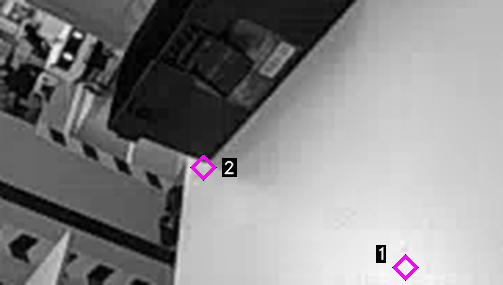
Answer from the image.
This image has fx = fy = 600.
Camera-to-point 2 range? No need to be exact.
about 82 centimetres
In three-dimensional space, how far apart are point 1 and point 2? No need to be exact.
about 43 centimetres
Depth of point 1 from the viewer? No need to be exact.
about 43 centimetres
